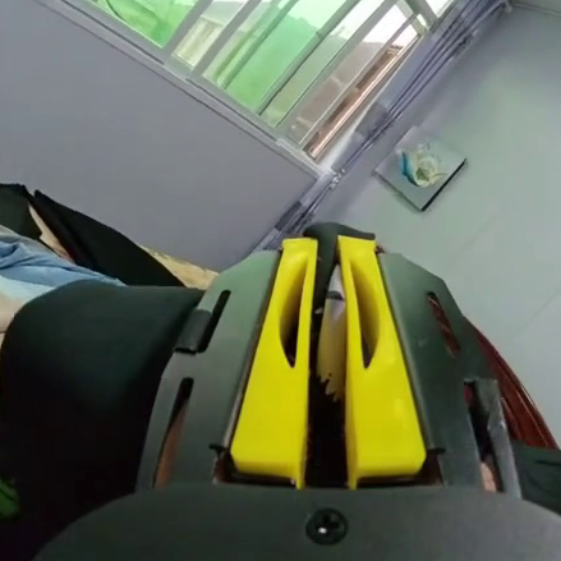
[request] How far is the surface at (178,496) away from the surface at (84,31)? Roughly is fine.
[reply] 219 cm
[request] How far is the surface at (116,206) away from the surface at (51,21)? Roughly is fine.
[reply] 118 cm
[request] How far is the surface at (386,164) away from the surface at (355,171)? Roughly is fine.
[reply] 25 cm
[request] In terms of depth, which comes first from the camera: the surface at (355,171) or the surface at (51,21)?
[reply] The surface at (51,21)
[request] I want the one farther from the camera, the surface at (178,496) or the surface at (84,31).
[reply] The surface at (84,31)
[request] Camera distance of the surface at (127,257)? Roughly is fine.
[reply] 138 cm
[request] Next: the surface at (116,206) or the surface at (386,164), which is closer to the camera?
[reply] The surface at (116,206)
